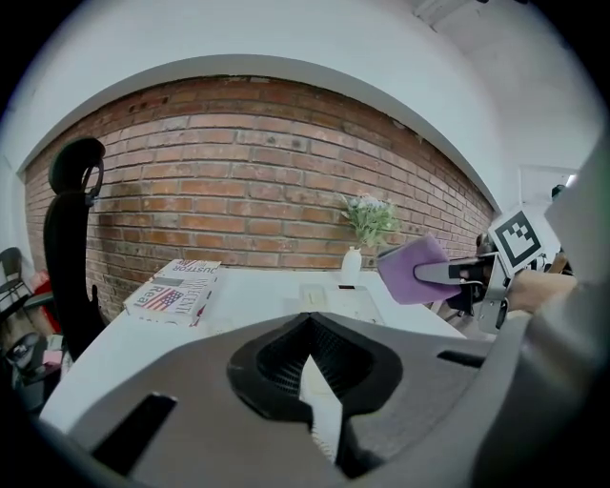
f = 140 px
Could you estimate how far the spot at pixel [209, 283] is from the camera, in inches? 12.2 inches
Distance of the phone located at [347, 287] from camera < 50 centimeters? yes
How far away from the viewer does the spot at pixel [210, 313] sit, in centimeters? 26.2 centimeters
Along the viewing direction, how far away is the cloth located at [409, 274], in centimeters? 22.1 centimeters
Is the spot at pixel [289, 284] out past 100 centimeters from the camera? no
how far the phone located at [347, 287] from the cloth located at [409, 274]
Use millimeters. 137 millimeters
